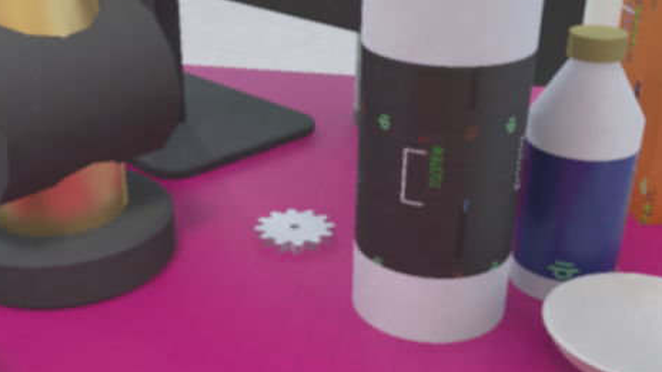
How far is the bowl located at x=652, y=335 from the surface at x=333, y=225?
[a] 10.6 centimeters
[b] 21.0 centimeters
b
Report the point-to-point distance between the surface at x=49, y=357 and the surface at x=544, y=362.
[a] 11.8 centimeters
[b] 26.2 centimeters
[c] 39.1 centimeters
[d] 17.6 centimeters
b
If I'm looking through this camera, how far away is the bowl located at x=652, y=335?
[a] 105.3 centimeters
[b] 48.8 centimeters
b
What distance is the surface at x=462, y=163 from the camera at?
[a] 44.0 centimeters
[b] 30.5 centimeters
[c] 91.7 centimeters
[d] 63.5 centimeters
a
